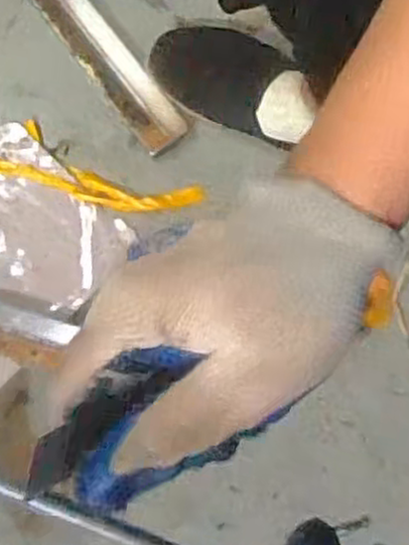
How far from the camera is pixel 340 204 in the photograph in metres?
0.26

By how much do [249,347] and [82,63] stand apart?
62.5 cm

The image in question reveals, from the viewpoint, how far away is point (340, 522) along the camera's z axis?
2.517 feet

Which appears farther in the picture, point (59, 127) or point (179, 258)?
point (59, 127)

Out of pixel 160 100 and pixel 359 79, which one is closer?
pixel 359 79

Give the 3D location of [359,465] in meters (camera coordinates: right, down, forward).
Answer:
(0.160, 0.198, 0.790)

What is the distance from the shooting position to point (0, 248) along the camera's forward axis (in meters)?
0.79

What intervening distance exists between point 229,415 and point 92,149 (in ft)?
1.96

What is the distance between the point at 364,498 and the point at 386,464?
42mm

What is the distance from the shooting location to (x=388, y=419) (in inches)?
31.20

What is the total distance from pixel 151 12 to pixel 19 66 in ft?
0.51

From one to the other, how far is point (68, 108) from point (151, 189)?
0.415 feet

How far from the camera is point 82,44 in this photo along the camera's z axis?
2.626 feet

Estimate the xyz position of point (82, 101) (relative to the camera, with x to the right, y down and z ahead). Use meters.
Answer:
(-0.131, -0.184, 0.797)

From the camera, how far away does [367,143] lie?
0.26 meters

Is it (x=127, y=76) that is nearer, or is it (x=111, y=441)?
(x=111, y=441)

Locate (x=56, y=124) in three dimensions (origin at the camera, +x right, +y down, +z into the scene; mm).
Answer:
(-160, -160, 801)

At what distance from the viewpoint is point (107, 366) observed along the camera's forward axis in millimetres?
258

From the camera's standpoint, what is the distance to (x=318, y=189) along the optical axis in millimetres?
257

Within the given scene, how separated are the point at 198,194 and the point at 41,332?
0.22 m

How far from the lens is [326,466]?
789 mm
